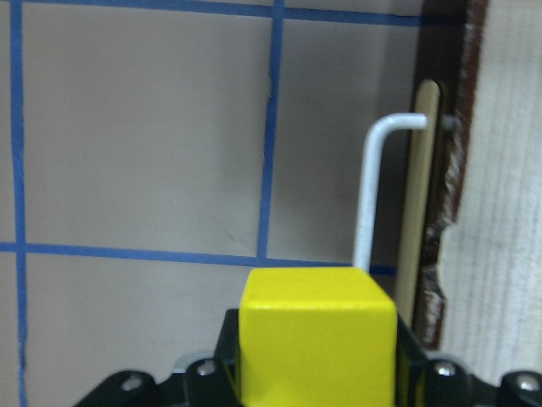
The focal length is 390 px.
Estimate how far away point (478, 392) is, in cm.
10.6
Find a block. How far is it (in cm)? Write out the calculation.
Position in the image: (318, 326)
Edge pixels: (240, 337), (395, 337)
Apparent span = 395 − 240 = 155 px
Physical span ≈ 5.1 cm
Distance from the camera = focal length × physical span ÷ apparent span = 390 × 5.1 ÷ 155 = 12.8 cm
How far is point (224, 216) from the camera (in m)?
0.381
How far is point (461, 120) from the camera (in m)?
0.189
